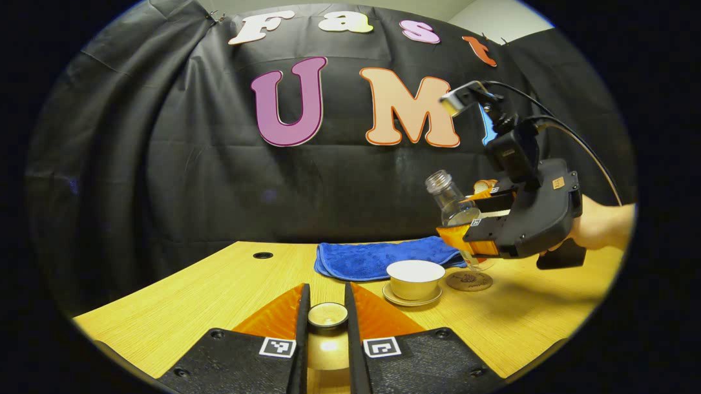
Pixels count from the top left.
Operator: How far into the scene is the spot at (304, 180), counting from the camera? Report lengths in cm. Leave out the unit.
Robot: 59.8
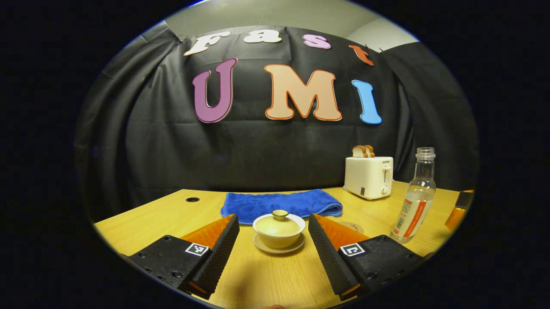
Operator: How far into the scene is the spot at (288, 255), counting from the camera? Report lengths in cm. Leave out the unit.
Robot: 16.9
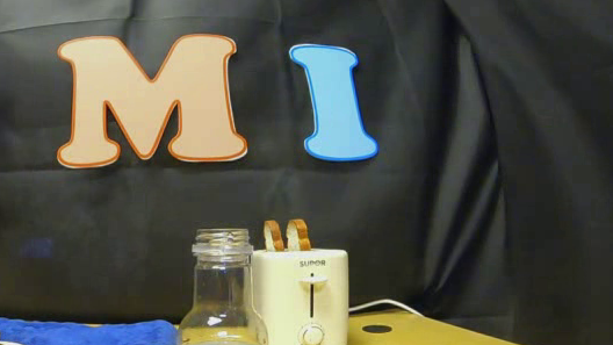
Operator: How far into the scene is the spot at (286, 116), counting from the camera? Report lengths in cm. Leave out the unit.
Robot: 76.0
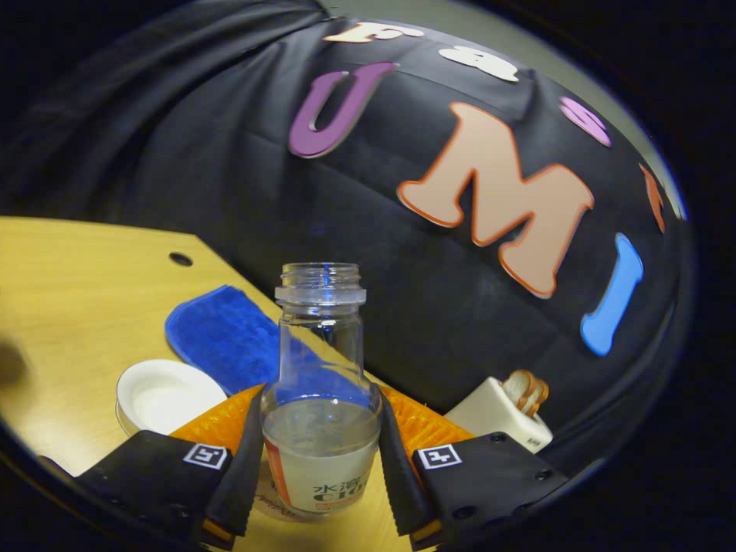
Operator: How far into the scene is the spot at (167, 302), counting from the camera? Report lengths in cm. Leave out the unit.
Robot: 30.9
